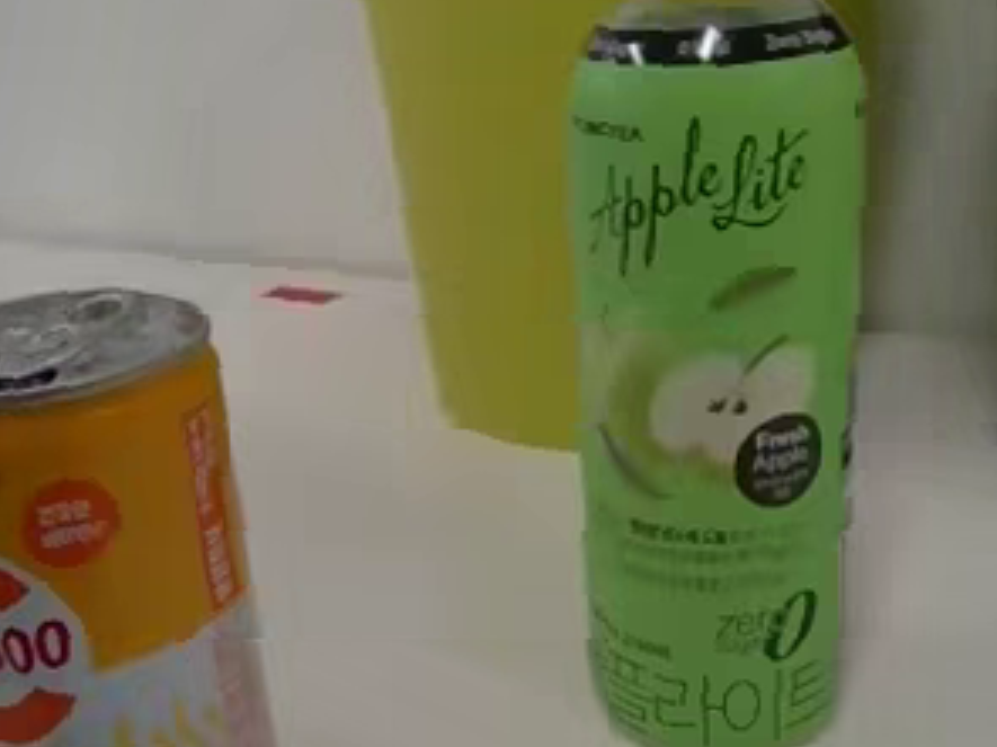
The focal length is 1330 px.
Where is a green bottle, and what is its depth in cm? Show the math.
Location: (711, 359)
Edge pixels: (576, 285), (860, 285)
Span in the image = 860 - 576 = 284 px
Real span ≈ 6.0 cm
Distance = focal length · real span / span in the image = 1330 · 6.0 / 284 = 28.1 cm
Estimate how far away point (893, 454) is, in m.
0.475
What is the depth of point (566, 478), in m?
0.468
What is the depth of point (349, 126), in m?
0.691
